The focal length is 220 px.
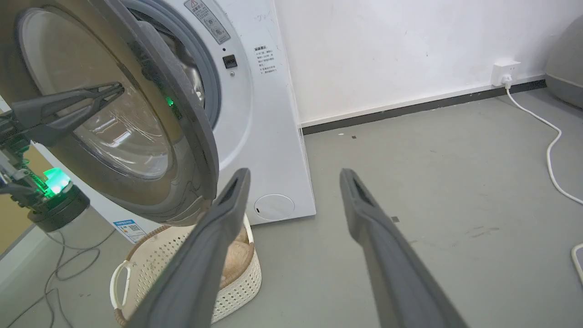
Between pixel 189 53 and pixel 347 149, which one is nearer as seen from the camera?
pixel 189 53

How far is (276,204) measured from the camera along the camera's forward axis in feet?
2.067

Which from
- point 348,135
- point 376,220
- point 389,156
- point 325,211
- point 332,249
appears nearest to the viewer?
point 376,220

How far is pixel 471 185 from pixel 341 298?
518 millimetres

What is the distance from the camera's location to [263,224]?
28.12 inches

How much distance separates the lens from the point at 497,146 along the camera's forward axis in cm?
75.8

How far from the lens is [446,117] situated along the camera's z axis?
96.4cm

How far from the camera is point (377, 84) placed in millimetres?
956

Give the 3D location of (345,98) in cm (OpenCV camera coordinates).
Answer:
(24.4, -28.8, 99.1)

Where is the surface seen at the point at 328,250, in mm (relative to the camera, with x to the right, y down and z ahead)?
(102, 235, 600)

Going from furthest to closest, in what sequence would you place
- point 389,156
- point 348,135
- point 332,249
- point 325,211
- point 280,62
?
1. point 348,135
2. point 389,156
3. point 325,211
4. point 332,249
5. point 280,62

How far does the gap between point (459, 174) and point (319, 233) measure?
0.495 meters

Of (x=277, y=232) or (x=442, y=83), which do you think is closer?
(x=277, y=232)

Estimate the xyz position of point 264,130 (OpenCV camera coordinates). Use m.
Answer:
(-0.057, -0.072, 0.489)

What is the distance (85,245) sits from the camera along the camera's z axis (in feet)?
2.690

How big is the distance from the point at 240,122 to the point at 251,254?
0.934 ft

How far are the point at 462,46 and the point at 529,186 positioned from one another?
0.607 metres

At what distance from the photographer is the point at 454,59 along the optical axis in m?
0.907

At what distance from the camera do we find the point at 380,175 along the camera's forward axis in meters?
0.781

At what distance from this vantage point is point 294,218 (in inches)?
27.93

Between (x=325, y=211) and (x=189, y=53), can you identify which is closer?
(x=189, y=53)

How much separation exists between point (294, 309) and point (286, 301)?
0.027 meters

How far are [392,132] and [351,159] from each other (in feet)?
0.802
